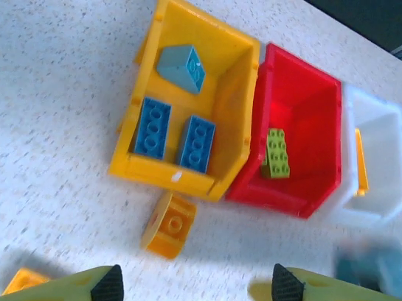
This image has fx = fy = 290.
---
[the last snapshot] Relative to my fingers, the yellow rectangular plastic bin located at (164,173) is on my left.
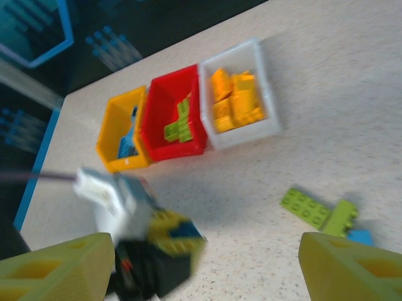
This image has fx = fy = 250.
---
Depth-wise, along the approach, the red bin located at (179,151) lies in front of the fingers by 0.361 meters.
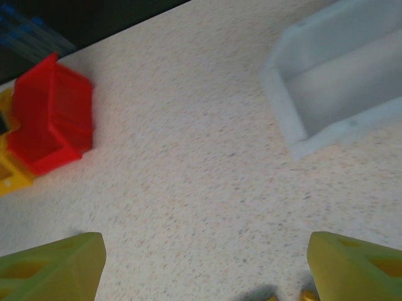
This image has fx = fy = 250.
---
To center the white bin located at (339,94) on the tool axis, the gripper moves 0.156 meters right and 0.008 meters up.
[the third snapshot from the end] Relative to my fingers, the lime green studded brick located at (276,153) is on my right.
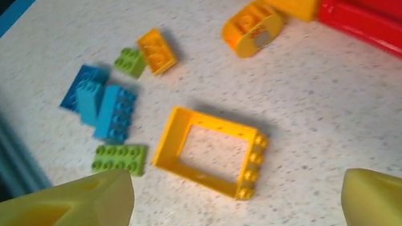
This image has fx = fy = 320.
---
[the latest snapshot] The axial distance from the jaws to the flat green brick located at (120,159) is 0.198 meters.
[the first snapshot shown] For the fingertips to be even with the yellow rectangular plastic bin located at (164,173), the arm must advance 0.182 meters.
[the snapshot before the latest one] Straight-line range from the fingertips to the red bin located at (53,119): 0.368 meters.
